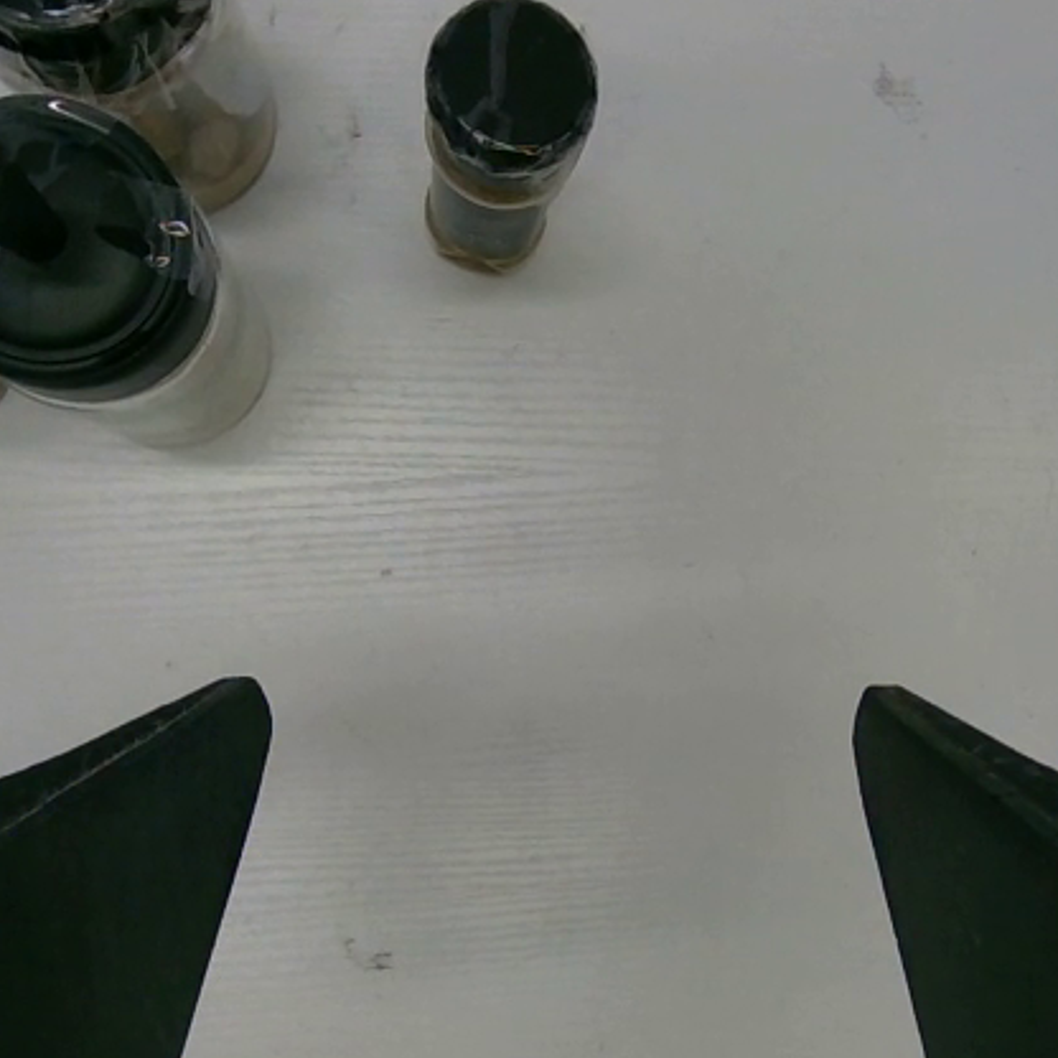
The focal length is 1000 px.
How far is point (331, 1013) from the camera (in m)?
0.33
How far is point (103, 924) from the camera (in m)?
0.10
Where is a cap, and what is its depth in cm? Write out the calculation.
Location: (509, 62)
Edge pixels: (428, 86), (596, 86)
Apparent size = 596 - 428 = 168 px
Physical size ≈ 3.9 cm
Distance from the camera = focal length * physical size / apparent size = 1000 * 3.9 / 168 = 23.2 cm
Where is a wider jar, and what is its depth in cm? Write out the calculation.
Location: (57, 260)
Edge pixels: (22, 389), (154, 151)
Apparent size = sqrt((154 - 22)^2 + (389 - 151)^2) = 272 px
Physical size ≈ 5.9 cm
Distance from the camera = focal length * physical size / apparent size = 1000 * 5.9 / 272 = 21.7 cm
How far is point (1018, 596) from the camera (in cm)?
36.8
